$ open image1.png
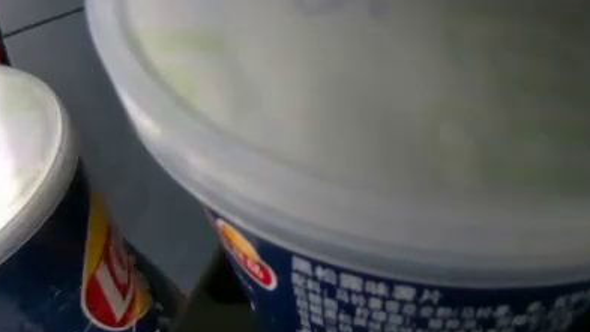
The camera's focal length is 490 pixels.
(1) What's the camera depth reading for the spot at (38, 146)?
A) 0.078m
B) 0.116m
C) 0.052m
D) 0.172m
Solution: B)
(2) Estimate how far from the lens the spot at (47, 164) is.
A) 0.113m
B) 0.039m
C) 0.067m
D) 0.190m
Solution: A)
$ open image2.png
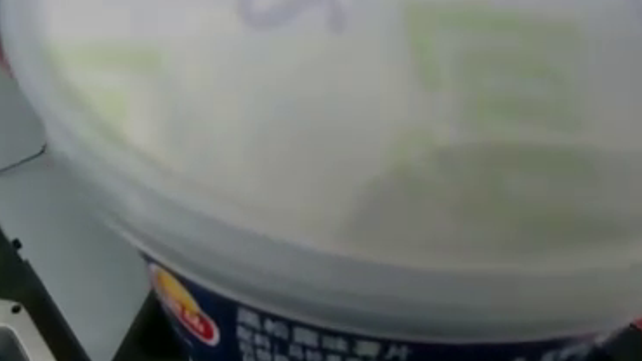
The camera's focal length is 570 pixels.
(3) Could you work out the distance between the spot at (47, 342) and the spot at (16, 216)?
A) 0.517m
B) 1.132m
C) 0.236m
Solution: B)
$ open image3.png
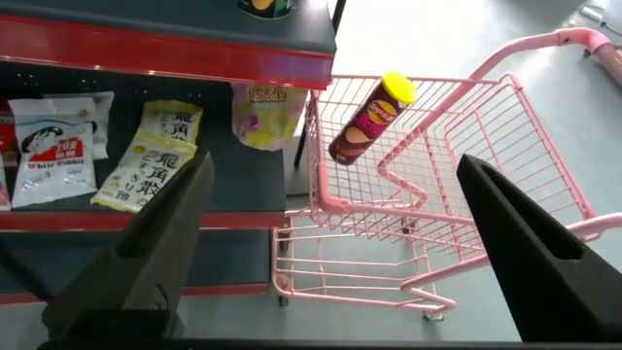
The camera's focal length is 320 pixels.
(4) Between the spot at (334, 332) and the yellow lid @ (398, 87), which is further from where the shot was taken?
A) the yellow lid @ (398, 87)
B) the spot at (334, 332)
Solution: B)
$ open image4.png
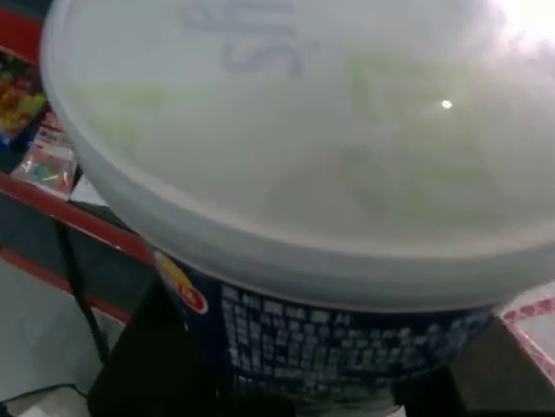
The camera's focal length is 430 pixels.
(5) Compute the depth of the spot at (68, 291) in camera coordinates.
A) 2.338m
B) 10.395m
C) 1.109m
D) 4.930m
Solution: C)
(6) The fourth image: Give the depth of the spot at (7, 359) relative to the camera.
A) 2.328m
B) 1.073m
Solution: B)
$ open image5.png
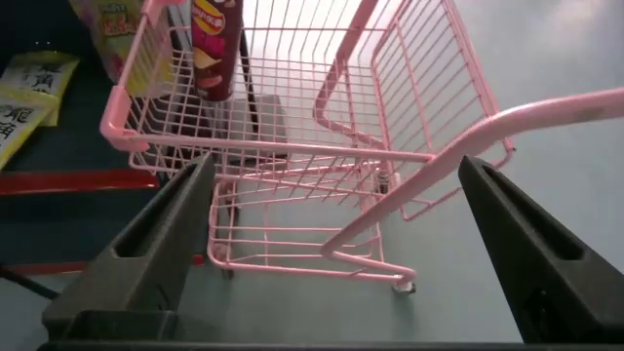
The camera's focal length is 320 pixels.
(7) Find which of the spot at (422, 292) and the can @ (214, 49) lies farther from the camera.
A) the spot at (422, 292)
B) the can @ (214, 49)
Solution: A)
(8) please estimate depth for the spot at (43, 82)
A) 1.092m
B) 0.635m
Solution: B)
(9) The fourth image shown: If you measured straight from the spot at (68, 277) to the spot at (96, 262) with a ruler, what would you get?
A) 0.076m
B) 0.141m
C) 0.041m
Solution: A)
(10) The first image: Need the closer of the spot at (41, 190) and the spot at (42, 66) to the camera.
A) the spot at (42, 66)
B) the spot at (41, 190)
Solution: B)
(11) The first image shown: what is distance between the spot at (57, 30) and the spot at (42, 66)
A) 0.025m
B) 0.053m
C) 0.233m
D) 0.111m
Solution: B)
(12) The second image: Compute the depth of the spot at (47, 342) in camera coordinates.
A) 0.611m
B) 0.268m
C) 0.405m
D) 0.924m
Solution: C)
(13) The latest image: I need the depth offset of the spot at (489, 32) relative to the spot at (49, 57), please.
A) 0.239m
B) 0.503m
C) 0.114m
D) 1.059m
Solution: D)
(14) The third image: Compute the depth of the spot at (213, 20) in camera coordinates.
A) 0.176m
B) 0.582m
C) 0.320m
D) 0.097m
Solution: C)
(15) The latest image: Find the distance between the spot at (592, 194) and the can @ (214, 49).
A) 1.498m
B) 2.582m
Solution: A)
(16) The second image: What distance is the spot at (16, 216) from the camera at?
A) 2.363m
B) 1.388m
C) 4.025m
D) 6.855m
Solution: B)
